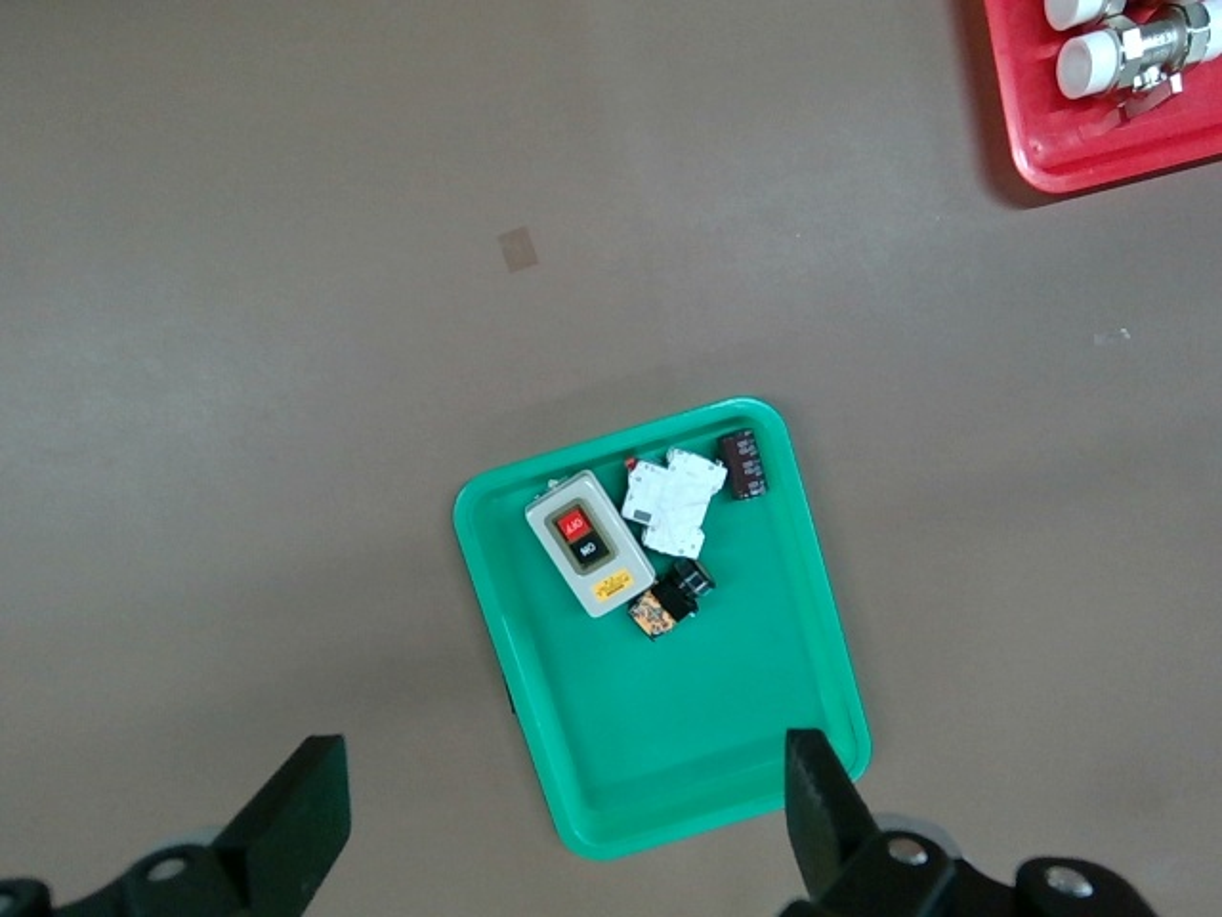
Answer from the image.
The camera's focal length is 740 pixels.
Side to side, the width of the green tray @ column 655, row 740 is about 25.9 centimetres.
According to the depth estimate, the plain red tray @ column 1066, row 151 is 56.0 centimetres from the camera.
